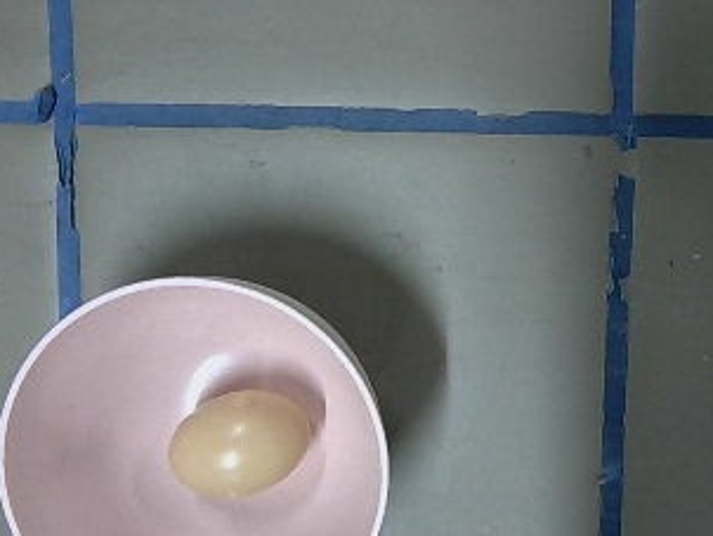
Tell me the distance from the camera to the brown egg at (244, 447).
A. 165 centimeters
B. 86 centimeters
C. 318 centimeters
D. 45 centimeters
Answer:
D. 45 centimeters
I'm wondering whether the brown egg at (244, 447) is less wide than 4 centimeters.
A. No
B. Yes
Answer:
A. No
